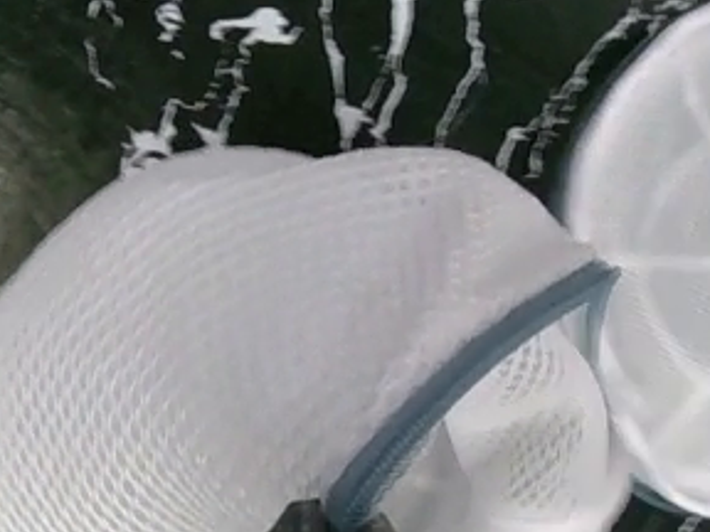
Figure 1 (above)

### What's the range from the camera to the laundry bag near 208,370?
0.173 meters.

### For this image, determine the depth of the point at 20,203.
0.264 meters.

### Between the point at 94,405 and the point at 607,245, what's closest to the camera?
The point at 94,405.

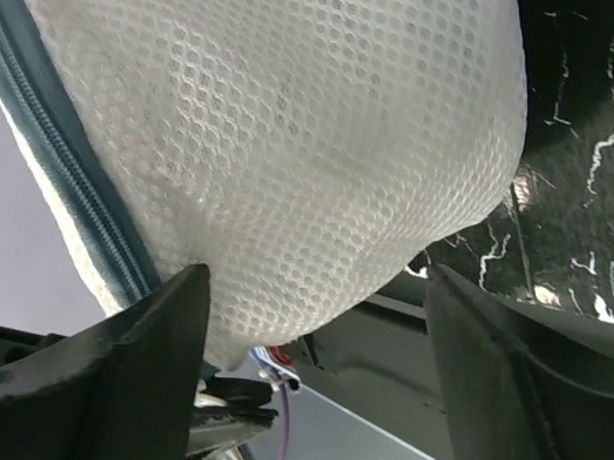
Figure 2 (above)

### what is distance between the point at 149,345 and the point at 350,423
0.421 meters.

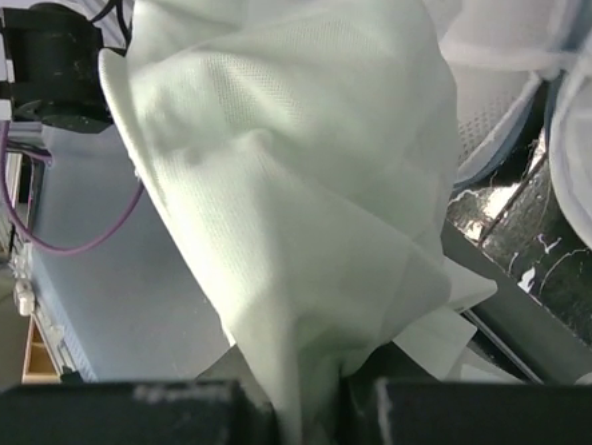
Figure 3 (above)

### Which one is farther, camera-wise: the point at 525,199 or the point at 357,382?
The point at 525,199.

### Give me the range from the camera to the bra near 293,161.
0.087 meters.

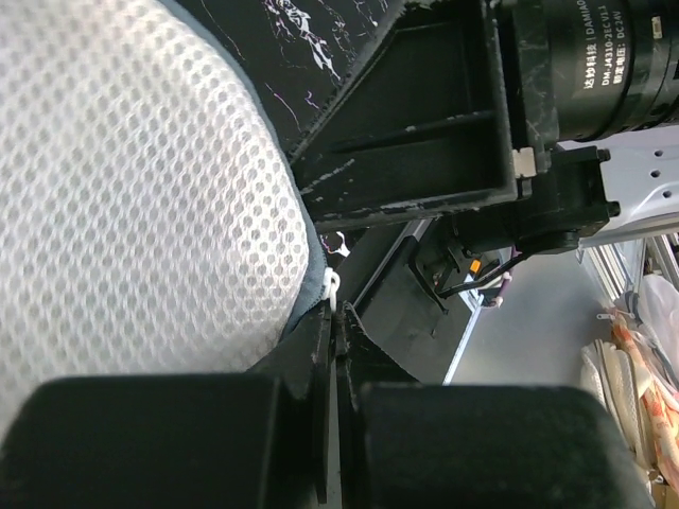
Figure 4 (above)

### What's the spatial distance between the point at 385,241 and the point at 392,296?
0.054 meters.

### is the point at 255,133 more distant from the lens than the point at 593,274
No.

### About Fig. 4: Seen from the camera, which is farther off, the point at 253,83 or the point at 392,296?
The point at 392,296.

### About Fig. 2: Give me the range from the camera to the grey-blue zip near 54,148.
0.128 meters.

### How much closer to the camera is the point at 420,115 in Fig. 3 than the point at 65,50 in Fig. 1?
0.165 meters.

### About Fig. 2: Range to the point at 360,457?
0.510 meters.

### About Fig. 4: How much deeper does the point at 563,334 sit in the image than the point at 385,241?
0.206 meters.

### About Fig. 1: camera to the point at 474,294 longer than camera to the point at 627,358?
No.

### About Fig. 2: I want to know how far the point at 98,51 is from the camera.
0.130 meters.

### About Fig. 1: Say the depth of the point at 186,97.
0.273 meters.

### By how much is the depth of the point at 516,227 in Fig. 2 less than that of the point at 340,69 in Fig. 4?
0.149 meters.

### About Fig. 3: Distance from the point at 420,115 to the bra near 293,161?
0.030 meters.

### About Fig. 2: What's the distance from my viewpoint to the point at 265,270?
0.152 meters.

